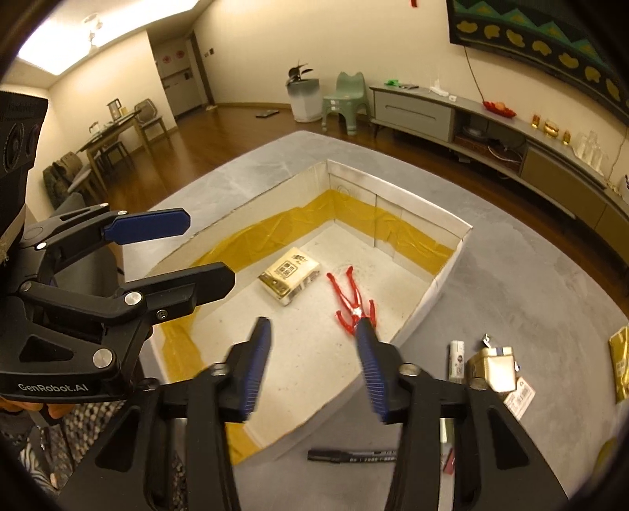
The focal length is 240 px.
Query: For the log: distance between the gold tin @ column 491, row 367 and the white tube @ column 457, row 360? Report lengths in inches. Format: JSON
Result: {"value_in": 2.0}
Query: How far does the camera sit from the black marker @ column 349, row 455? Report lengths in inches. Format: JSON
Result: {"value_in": 7.2}
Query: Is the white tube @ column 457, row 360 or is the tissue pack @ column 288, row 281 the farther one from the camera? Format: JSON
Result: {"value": "tissue pack"}
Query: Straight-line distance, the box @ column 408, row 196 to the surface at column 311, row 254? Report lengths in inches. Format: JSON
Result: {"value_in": 7.0}
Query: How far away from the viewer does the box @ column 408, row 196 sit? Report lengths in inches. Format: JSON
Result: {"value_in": 10.0}
